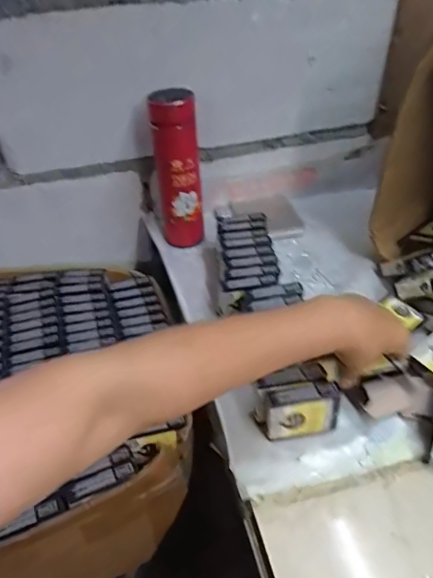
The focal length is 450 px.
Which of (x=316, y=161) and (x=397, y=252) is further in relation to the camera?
(x=316, y=161)

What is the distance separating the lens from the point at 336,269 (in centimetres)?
68.3

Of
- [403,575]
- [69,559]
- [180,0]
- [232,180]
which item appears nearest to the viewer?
[403,575]

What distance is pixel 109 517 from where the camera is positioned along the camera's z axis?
47.4cm

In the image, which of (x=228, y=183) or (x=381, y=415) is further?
(x=228, y=183)

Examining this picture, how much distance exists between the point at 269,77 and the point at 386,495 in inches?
23.80

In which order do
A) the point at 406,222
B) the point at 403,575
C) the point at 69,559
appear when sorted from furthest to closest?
the point at 406,222
the point at 69,559
the point at 403,575

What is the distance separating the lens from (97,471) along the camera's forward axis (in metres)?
0.464

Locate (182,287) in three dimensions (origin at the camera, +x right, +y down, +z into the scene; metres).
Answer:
(-0.050, -0.002, 0.675)

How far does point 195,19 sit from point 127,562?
738 millimetres

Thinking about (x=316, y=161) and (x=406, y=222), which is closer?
(x=406, y=222)

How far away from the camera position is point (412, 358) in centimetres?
51.7

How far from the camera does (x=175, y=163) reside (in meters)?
0.632

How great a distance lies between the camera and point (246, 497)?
42.1cm

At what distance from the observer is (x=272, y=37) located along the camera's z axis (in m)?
0.669

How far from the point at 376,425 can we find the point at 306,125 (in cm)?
51.4

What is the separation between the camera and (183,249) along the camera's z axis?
0.723 m

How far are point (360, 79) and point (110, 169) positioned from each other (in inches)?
17.12

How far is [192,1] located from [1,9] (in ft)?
0.802

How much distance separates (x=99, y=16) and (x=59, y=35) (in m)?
0.058

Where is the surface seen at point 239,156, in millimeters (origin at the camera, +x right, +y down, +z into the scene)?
(39, -227, 770)

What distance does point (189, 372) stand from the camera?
13.18 inches

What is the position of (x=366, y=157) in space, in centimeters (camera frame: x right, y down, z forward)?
(27.0, -23.6, 80.7)
